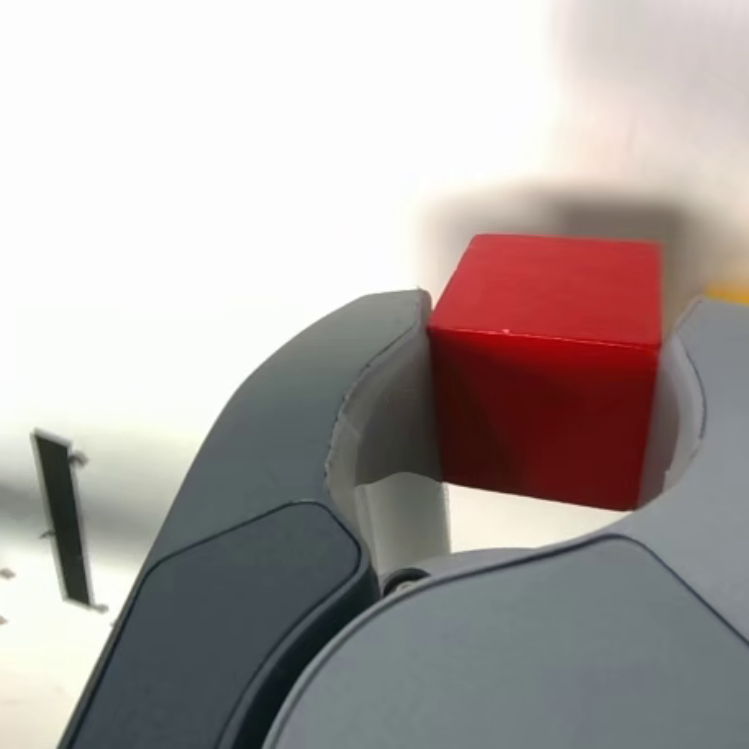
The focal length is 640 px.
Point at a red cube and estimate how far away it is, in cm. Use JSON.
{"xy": [536, 397], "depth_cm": 11.2}
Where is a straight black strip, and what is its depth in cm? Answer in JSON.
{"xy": [51, 449], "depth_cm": 31.6}
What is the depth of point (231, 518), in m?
0.075
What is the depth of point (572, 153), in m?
0.183
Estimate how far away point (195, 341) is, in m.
0.255
